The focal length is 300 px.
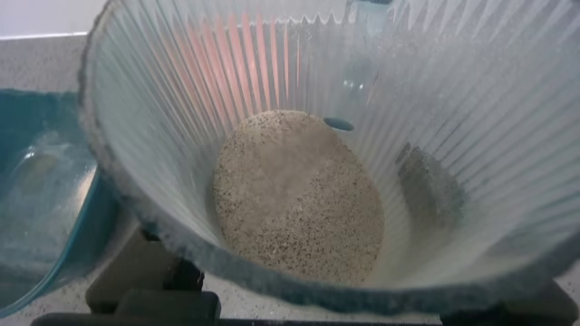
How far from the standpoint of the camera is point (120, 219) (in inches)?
12.69

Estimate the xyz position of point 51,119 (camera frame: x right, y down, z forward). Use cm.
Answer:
(-26.7, -5.2, 32.8)

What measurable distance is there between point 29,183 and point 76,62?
191 millimetres

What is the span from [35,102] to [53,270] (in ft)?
0.631

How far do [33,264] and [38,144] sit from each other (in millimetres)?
141

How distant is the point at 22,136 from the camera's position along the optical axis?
33.7 centimetres

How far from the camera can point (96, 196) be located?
0.837ft

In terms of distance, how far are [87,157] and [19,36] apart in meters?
0.287

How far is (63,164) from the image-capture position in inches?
13.64

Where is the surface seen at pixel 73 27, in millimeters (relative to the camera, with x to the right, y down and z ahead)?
(-322, -209, 437)

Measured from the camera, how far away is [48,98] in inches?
12.07

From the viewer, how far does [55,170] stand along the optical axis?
34.5 centimetres

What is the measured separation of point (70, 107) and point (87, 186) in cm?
8.8

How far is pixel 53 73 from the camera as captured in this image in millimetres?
420

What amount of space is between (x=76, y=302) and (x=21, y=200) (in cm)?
14.0

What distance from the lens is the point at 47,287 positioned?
8.92 inches

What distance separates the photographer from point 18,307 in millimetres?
218

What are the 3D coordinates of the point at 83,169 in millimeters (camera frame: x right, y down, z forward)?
(-238, 4, 341)
